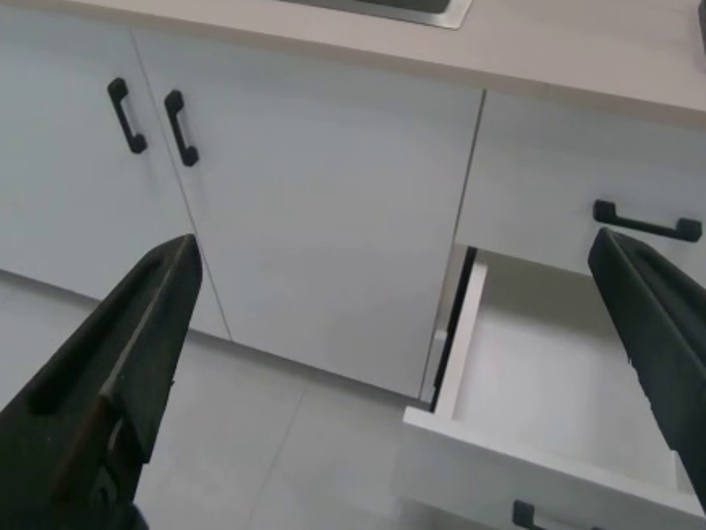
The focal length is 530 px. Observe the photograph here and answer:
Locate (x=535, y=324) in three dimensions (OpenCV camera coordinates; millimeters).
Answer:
(276, 90, 806)

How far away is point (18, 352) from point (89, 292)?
0.788 ft

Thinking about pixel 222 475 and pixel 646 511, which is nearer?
pixel 646 511

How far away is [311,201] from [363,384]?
549mm

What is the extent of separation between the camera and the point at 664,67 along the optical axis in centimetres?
50.1

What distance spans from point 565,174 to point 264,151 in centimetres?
35.2

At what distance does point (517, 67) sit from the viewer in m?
0.491

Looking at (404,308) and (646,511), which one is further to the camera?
(404,308)

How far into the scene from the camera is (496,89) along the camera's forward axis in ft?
1.620

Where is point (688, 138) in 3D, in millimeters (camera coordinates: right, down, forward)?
(306, -115, 482)

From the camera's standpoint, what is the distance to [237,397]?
3.661 ft

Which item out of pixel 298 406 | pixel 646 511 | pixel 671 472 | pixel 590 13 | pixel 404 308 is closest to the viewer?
pixel 646 511

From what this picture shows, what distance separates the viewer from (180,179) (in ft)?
2.475

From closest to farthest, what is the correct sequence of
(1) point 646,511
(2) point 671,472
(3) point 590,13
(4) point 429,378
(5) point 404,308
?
(1) point 646,511 < (3) point 590,13 < (2) point 671,472 < (5) point 404,308 < (4) point 429,378

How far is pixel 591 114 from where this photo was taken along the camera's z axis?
0.494 meters

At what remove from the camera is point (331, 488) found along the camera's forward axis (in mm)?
1007

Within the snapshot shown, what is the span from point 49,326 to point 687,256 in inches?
48.92

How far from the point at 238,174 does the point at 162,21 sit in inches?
8.26

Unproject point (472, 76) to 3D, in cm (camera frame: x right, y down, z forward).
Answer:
(10.9, -17.3, 49.2)

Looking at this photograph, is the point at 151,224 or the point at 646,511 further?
the point at 151,224

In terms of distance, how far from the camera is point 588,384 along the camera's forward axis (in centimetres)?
74.7

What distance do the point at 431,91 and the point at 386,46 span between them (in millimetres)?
62

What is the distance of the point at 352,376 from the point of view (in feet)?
3.375
